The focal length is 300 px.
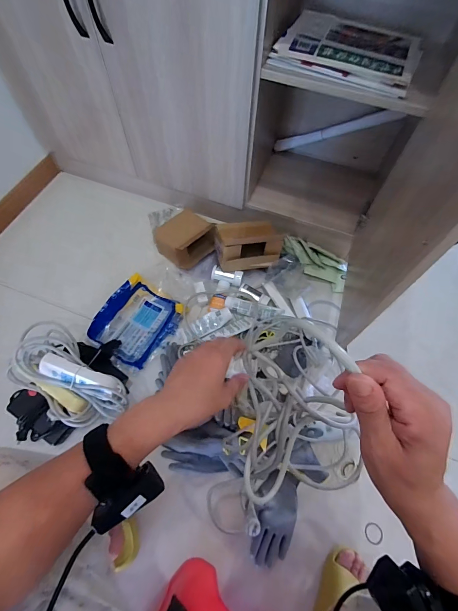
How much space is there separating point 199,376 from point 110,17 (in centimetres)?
79.9

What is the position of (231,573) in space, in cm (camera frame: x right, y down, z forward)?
(0.5, 56.6, 64.3)

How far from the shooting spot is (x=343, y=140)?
992 millimetres

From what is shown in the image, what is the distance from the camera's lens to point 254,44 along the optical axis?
0.600 m

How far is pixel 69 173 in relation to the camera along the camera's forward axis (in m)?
1.204

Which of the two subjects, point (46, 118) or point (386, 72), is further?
point (46, 118)

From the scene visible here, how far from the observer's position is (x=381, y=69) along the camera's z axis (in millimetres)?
628

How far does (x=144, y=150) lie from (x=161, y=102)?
178mm

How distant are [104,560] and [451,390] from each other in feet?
3.041

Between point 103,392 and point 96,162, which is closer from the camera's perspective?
point 103,392

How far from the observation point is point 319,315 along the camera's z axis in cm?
97.8

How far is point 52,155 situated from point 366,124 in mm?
1108

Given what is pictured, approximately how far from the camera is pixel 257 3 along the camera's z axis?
1.796ft

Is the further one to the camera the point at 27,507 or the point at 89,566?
the point at 89,566

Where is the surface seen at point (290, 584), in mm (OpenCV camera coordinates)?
(130, 588, 644)

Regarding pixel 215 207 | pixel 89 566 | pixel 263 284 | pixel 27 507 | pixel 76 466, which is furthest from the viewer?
pixel 215 207

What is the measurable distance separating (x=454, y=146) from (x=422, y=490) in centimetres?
46.7

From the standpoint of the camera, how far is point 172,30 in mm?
638

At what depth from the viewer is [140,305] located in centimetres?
93.0

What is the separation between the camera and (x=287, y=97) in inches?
39.03

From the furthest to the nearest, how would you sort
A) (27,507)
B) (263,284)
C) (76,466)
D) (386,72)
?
1. (263,284)
2. (386,72)
3. (76,466)
4. (27,507)

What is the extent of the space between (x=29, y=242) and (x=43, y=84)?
47.7 centimetres

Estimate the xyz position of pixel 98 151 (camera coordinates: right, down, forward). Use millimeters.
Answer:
(-446, -529, 1045)
